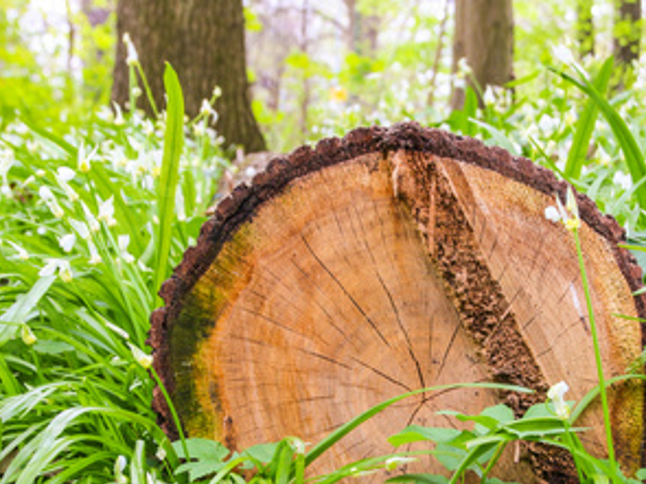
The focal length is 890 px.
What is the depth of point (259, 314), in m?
0.662
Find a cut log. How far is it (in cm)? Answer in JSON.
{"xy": [399, 312], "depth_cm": 67.3}
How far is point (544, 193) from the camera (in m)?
0.668
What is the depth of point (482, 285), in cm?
65.2
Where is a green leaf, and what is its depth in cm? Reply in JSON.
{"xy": [169, 176], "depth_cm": 73.4}
